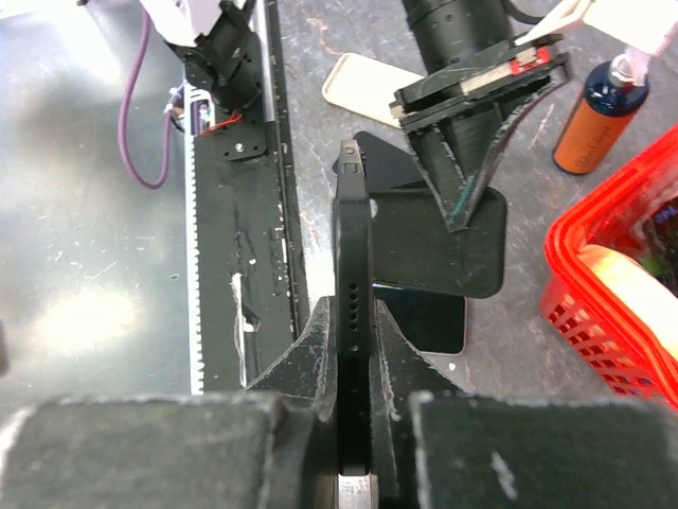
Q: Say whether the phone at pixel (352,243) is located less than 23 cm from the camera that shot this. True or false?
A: true
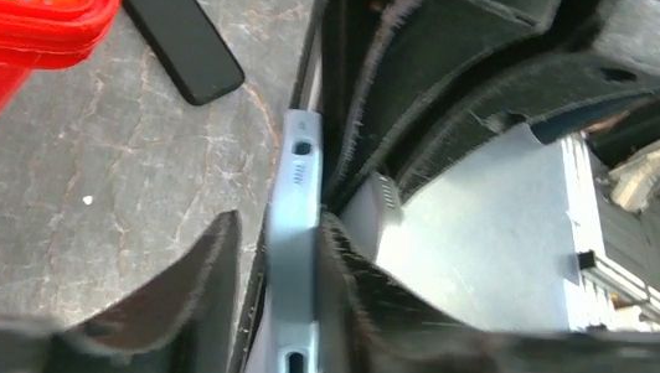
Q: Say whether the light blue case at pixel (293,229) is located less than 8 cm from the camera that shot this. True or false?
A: false
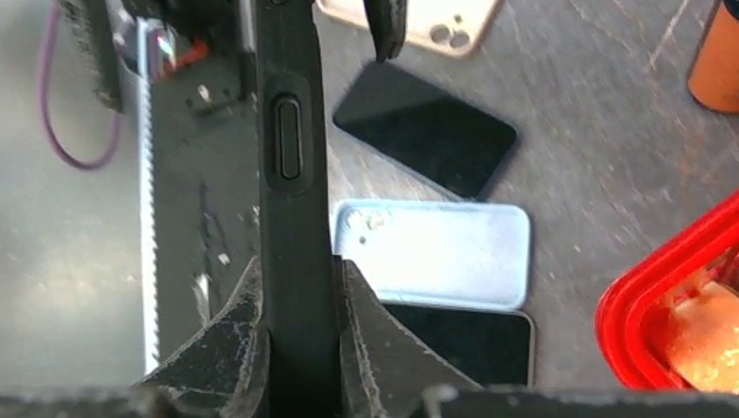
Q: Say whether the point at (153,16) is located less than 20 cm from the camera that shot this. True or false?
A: false
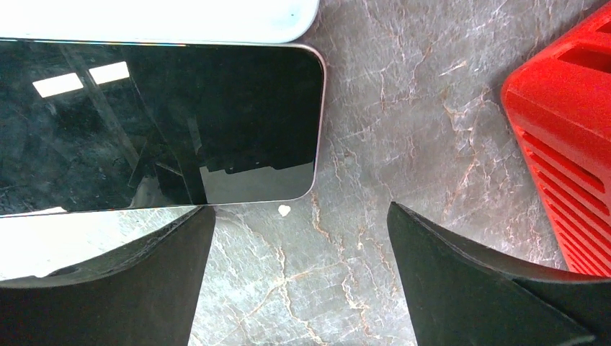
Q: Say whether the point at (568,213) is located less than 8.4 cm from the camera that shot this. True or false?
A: false
